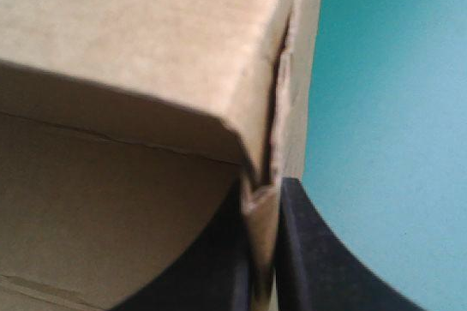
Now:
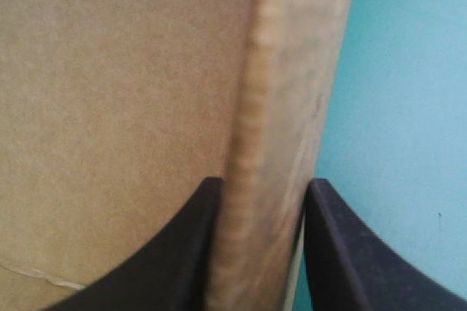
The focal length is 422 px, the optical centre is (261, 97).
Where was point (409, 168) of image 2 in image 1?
out of view
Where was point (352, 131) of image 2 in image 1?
[454, 120]
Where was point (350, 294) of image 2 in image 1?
on the gripper
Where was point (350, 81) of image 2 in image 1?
[452, 66]
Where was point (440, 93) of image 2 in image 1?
out of view
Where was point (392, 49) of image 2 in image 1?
out of view
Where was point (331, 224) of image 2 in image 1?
on the gripper
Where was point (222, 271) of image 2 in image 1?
moved
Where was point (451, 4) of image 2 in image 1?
out of view
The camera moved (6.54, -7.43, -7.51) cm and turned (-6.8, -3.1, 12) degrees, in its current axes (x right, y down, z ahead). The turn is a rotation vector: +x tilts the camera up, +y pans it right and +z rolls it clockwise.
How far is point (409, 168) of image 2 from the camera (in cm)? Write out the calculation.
Same point in image 1: out of view, so can't triangulate
Depth: about 32.8 cm
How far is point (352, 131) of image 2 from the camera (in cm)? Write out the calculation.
Same point in image 1: (454, 120)
Lens distortion: small
Without the rotation = (454, 120) rotated by (6.8, 3.1, -12) degrees = (479, 26)
Disparity in x = 479 - 352 = 127 px
Pixels from centre = 479 - 261 = 218 px
Depth = (focal length * move right - pixels from centre * move ahead) / disparity = (422 * 6.54 - 218 * (-7.51)) / 127 = (2759.88 - (-1637.18)) / 127 = 4397.06 / 127 = 34.6 cm
